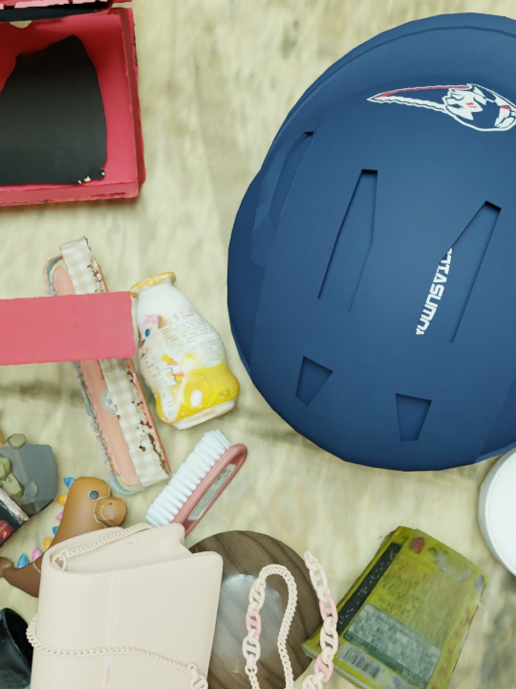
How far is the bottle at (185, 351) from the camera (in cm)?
62.3
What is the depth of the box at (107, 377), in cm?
62.7
